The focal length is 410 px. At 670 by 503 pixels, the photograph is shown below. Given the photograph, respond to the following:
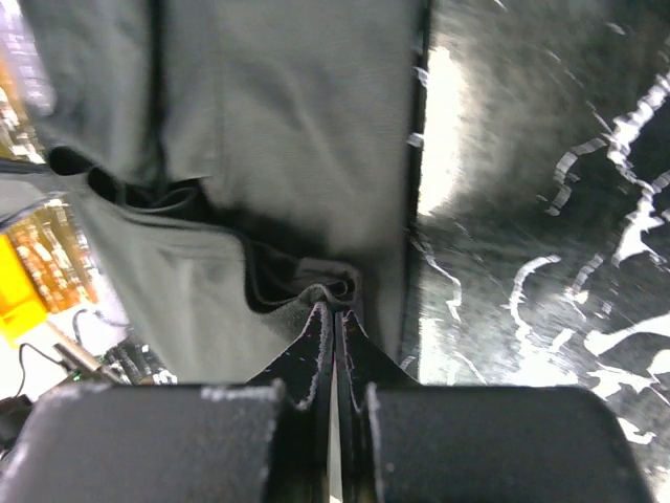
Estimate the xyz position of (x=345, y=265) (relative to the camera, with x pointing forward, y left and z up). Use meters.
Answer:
(0.158, -0.003, -0.004)

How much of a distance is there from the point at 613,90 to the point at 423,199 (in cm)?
5.8

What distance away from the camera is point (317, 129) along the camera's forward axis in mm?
143

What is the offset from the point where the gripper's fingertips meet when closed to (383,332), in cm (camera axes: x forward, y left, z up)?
(2.3, -2.0, -1.3)

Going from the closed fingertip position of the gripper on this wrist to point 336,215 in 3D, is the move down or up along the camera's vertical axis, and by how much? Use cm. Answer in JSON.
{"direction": "up", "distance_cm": 3.5}

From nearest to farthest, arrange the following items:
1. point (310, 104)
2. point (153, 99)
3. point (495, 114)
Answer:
point (495, 114) < point (310, 104) < point (153, 99)

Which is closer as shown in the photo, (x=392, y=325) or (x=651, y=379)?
(x=651, y=379)

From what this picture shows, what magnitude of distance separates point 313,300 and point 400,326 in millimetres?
39

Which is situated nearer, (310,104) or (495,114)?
(495,114)

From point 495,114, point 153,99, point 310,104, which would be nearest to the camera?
point 495,114

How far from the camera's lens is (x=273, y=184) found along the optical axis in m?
0.167

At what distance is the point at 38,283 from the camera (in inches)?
21.19

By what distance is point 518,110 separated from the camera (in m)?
0.105

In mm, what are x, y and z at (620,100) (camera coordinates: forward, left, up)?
(92, -64, 35)

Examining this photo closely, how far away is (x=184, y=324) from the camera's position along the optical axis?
0.784 ft

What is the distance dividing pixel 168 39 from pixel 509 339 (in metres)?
0.179

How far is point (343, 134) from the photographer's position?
0.138 metres

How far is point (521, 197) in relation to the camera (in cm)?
11.6

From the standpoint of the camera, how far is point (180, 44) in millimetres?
167

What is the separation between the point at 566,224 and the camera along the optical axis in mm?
112

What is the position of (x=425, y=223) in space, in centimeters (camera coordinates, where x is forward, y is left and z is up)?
(13.9, -2.9, 1.1)

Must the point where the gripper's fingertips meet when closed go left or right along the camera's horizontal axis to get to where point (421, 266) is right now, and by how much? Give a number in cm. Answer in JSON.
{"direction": "right", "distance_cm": 3.2}

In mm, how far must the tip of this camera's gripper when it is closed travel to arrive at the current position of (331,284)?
12

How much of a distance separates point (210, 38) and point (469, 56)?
0.101 metres

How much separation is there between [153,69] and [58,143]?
8.7 cm

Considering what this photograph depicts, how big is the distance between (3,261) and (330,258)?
54.5cm
